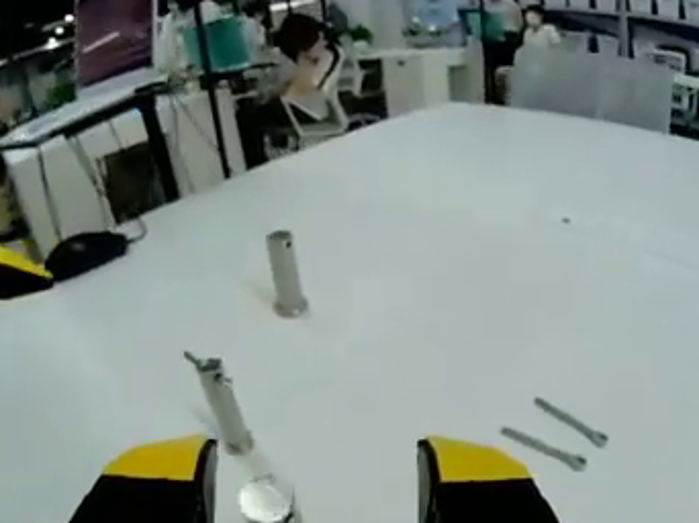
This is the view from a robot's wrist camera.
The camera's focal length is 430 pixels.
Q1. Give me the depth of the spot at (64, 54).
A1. Around 3.969 meters.

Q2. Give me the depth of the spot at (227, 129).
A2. Around 2.111 meters.

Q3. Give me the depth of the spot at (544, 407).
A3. Around 0.225 meters.

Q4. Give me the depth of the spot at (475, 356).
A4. Around 0.272 meters.

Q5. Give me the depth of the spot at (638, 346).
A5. Around 0.253 meters.

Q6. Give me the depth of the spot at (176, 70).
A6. Around 2.200 meters.

